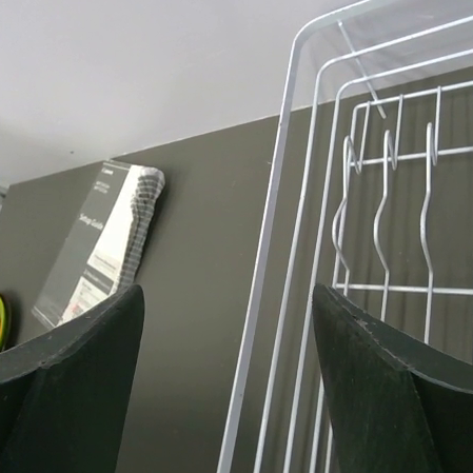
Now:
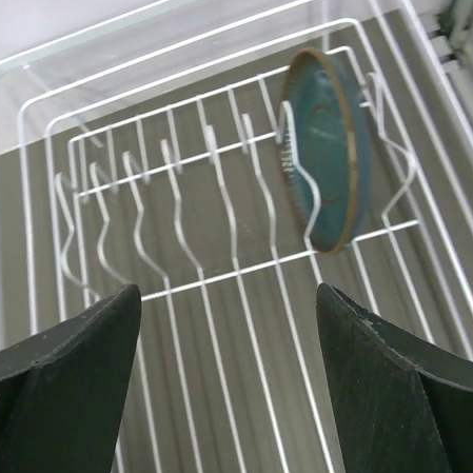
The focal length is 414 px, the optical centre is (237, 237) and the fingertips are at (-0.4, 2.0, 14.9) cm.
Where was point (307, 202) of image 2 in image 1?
out of view
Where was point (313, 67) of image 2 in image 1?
out of view
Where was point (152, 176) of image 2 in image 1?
[440, 157]
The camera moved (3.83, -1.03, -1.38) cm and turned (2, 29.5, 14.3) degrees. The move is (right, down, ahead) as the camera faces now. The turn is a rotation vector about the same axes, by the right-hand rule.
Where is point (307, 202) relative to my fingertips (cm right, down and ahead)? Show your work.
Match in image 1: out of view, so can't triangulate
Depth by eye ≈ 32.8 cm
Right of the camera = (x - centre x) · depth / focal length = (307 - 237) · 32.8 / 414 = 5.5 cm
Down from the camera = (y - centre y) · depth / focal length = (202 - 237) · 32.8 / 414 = -2.8 cm
Offset = (right, down, depth) - fingertips = (5.5, -2.8, 32.8) - (-0.4, 2.0, 14.9) = (5.9, -4.8, 17.9) cm
Between the fingers? no
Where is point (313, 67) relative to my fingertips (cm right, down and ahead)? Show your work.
Match in image 1: out of view, so can't triangulate
Depth by eye ≈ 27.1 cm
Right of the camera = (x - centre x) · depth / focal length = (313 - 237) · 27.1 / 414 = 5.0 cm
Down from the camera = (y - centre y) · depth / focal length = (67 - 237) · 27.1 / 414 = -11.1 cm
Offset = (right, down, depth) - fingertips = (5.0, -11.1, 27.1) - (-0.4, 2.0, 14.9) = (5.4, -13.1, 12.2) cm
Between the fingers? no
